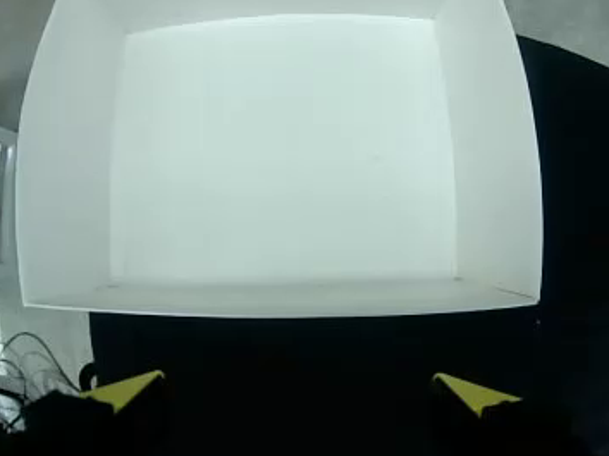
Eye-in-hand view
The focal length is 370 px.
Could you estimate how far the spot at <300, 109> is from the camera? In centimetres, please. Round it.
36 cm.
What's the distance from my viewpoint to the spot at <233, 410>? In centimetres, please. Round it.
35 cm.
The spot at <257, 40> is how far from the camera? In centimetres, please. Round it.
36 cm.
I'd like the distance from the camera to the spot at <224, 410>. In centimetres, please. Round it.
35 cm.
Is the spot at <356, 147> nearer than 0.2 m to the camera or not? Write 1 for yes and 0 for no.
0
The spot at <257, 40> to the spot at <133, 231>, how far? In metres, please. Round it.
0.25 m.
